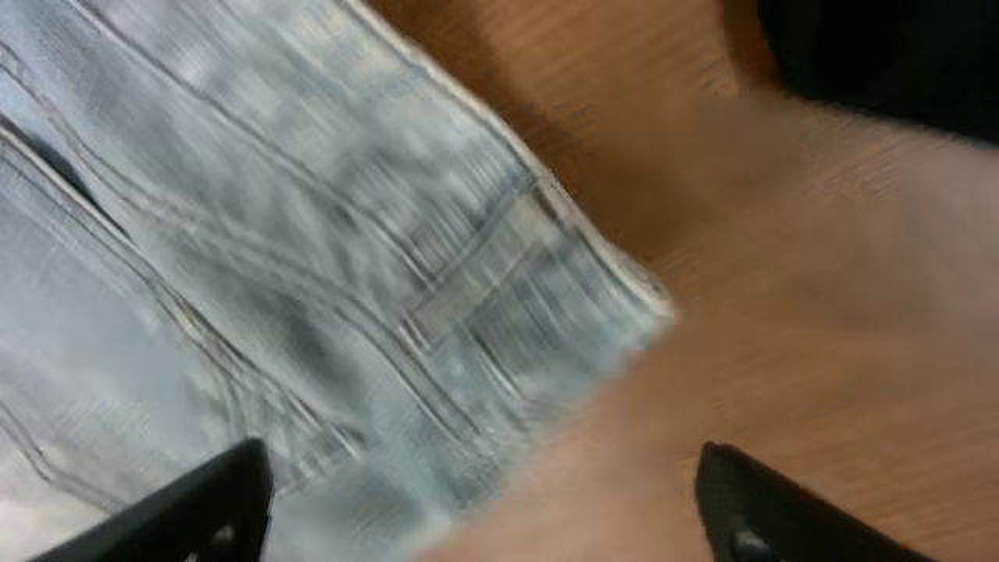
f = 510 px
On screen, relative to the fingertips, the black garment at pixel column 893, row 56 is higher.
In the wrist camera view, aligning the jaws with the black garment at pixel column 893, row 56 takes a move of 72 millimeters right and 70 millimeters up.
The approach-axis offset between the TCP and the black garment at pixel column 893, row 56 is 28 millimeters.
